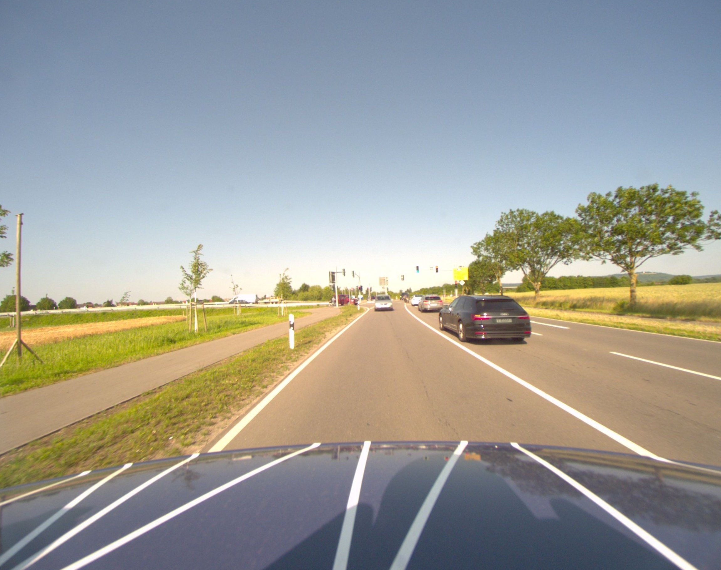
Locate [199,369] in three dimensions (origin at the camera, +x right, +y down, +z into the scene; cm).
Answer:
(-432, 228, 771)

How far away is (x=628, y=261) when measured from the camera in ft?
72.2

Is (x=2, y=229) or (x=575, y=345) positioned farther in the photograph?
(x=2, y=229)

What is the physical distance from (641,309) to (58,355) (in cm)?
3301

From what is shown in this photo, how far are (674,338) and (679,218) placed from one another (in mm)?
14608

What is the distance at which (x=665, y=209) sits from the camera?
1896cm

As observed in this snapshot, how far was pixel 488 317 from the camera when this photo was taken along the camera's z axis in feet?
23.9

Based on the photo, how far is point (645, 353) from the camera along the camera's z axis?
702 cm

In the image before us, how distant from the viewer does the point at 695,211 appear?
17.8m

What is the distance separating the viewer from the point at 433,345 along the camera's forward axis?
901 centimetres

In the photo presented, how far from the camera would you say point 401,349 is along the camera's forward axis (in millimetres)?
8489

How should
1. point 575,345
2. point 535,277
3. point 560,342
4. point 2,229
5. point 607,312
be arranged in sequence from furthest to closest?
1. point 535,277
2. point 607,312
3. point 2,229
4. point 560,342
5. point 575,345

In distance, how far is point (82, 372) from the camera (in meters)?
8.21

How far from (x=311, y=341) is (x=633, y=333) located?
12.2 meters

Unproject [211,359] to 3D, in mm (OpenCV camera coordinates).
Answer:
(-4705, 2346, 9032)

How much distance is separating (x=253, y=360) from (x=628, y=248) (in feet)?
87.9

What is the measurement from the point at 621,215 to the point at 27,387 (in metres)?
31.0

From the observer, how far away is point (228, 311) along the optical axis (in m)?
48.8

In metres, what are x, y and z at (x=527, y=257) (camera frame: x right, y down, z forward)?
(20.48, -3.27, 34.65)

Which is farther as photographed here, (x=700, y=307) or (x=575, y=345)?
(x=700, y=307)

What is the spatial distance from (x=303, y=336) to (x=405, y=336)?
171 inches

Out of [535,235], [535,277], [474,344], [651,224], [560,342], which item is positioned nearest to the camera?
[474,344]

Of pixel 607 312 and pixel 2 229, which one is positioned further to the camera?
pixel 607 312
